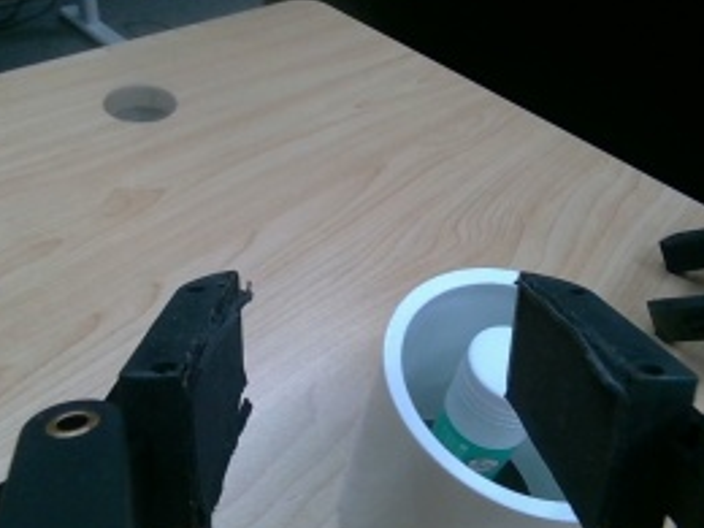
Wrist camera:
| real distance pixel (223, 104) to pixel (63, 274) (meters) | 0.19 |
| true distance pixel (572, 334) to pixel (404, 523) (meters) | 0.12 |
| camera-to-pixel (572, 334) distance (meters) | 0.08 |
| depth to pixel (293, 480) (meters) | 0.23 |
| pixel (223, 104) distance from lens (meters) | 0.42 |
| which farther pixel (55, 418) vs pixel (537, 264) | pixel (537, 264) |
| closer one (pixel (63, 274), pixel (404, 523)) | pixel (404, 523) |
